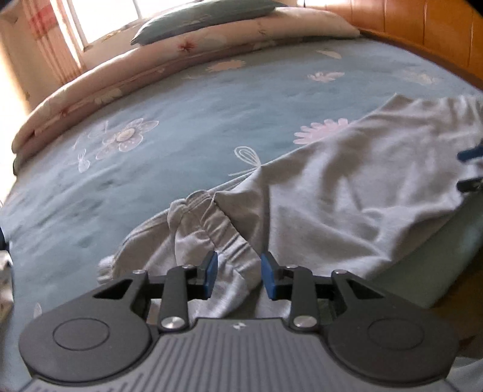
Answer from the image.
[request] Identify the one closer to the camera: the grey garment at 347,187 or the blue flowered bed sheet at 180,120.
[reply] That would be the grey garment.
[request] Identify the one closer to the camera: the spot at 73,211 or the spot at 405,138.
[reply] That would be the spot at 405,138.
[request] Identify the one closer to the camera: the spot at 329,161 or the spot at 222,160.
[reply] That would be the spot at 329,161.
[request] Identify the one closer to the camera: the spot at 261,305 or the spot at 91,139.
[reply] That would be the spot at 261,305.
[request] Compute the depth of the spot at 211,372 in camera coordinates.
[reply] That's 4.3 cm.
